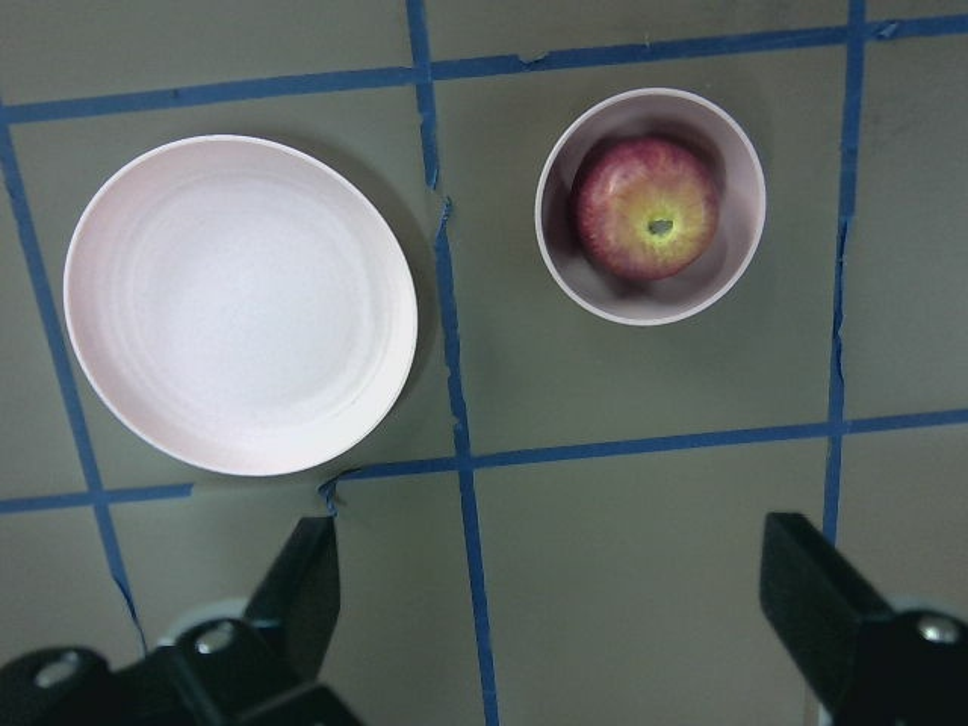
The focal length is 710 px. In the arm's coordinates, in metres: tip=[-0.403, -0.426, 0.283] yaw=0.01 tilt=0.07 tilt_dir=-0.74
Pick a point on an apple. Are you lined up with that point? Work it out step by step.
Apple: pixel (643, 195)
Where the gripper would land: (501, 308)
Gap right in the image ~ 0.069 m
Gap up in the image ~ 0.067 m
Image right, in the arm's axes = (cos(yaw), sin(yaw)) = (cos(0.01), sin(0.01)) = (1.000, 0.010)
Image up, in the arm's axes = (-sin(yaw), cos(yaw)) = (-0.010, 1.000)
Move = gap right * image right + gap up * image up = 0.069 * (1.000, 0.010) + 0.067 * (-0.010, 1.000) = (0.068, 0.068) m
New position = tip + move = (-0.403, -0.426) + (0.068, 0.068) = (-0.335, -0.358) m
Length of the move = sqrt(0.068**2 + 0.068**2) = 0.096 m
Lined up (within 0.02 m)? 0.096 >= 0.02, so no
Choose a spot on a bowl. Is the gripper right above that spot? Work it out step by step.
Bowl: pixel (676, 114)
Where the gripper would land: (501, 308)
Gap right in the image ~ 0.092 m
Gap up in the image ~ 0.109 m
Image right, in the arm's axes = (cos(yaw), sin(yaw)) = (cos(0.01), sin(0.01)) = (1.000, 0.010)
Image up, in the arm's axes = (-sin(yaw), cos(yaw)) = (-0.010, 1.000)
Move = gap right * image right + gap up * image up = 0.092 * (1.000, 0.010) + 0.109 * (-0.010, 1.000) = (0.091, 0.110) m
New position = tip + move = (-0.403, -0.426) + (0.091, 0.110) = (-0.312, -0.316) m
Length of the move = sqrt(0.091**2 + 0.110**2) = 0.143 m
Lined up (within 0.02 m)? 0.143 >= 0.02, so no
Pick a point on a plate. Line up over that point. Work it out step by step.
Plate: pixel (239, 301)
Where the gripper would land: (501, 308)
Gap right in the image ~ -0.156 m
Gap up in the image ~ 0.009 m
Image right, in the arm's axes = (cos(yaw), sin(yaw)) = (cos(0.01), sin(0.01)) = (1.000, 0.010)
Image up, in the arm's axes = (-sin(yaw), cos(yaw)) = (-0.010, 1.000)
Move = gap right * image right + gap up * image up = -0.156 * (1.000, 0.010) + 0.009 * (-0.010, 1.000) = (-0.156, 0.007) m
New position = tip + move = (-0.403, -0.426) + (-0.156, 0.007) = (-0.559, -0.419) m
Length of the move = sqrt((-0.156)**2 + 0.007**2) = 0.156 m
Lined up before moving (within 0.02 m)? 0.156 >= 0.02, so no
